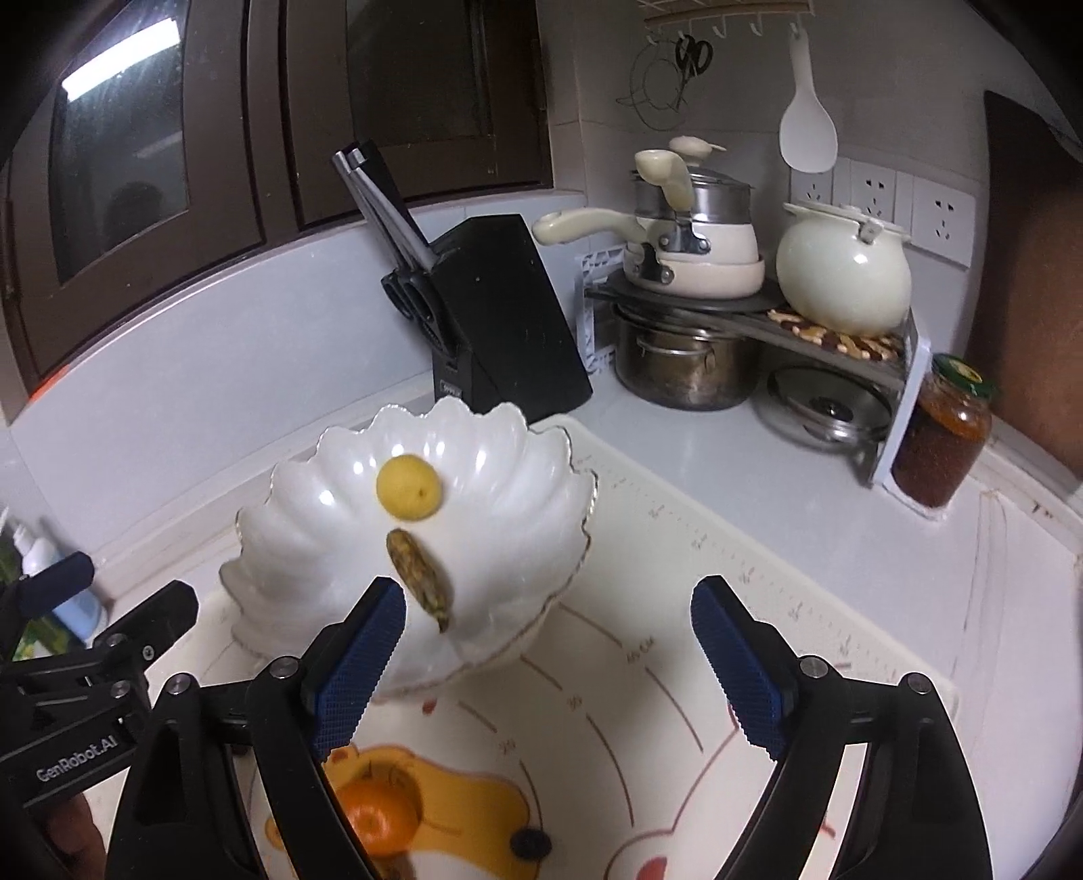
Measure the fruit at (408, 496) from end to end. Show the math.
True size ≈ 5.7 cm
Edge pixels: (408, 454), (408, 520)
Size in the image = 520 - 454 = 66 px
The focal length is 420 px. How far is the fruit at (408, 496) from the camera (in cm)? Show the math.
Depth = focal length * true size / size in the image = 420 * 5.7 / 66 = 36.3 cm
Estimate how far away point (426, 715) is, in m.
0.223
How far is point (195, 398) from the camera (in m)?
0.306
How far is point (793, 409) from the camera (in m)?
0.380
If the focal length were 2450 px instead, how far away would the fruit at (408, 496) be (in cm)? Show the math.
Depth = focal length * true size / size in the image = 2450 * 5.7 / 66 = 211.6 cm
